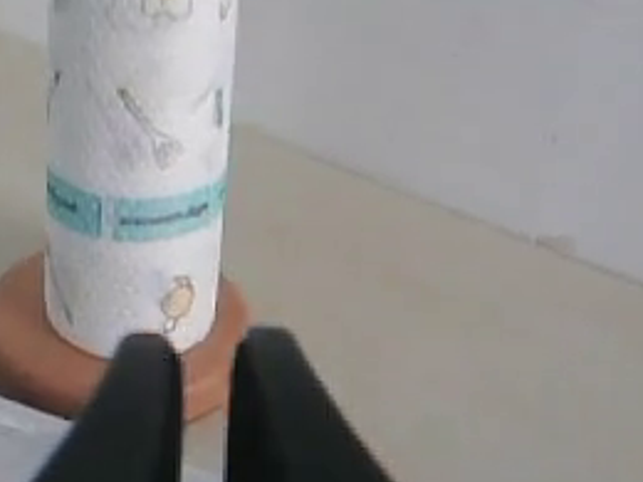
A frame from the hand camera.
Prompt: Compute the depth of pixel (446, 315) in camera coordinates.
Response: Looks like 25.7 inches.

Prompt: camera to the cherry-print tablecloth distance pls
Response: This photo doesn't show any cherry-print tablecloth.

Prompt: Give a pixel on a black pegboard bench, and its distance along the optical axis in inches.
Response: I don't see the black pegboard bench anywhere in the frame.

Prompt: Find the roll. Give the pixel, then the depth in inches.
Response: (144, 43), 18.5 inches

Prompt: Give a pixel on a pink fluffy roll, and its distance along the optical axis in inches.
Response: This photo doesn't show any pink fluffy roll.

